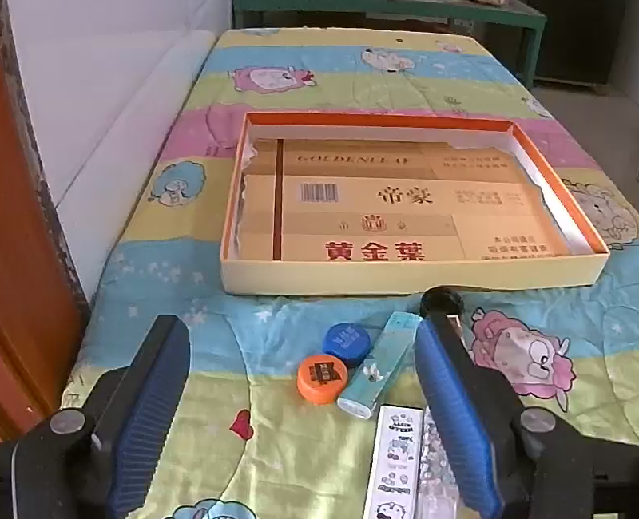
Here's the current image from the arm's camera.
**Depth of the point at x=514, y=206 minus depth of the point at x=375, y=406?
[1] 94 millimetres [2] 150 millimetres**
2

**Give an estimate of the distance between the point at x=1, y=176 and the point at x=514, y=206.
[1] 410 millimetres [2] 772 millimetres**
1

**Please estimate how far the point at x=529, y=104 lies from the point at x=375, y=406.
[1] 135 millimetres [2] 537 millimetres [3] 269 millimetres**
2

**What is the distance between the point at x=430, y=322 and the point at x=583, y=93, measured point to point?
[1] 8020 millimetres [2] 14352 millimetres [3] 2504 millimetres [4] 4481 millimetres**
3

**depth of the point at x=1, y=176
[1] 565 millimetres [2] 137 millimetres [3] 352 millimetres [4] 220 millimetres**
4

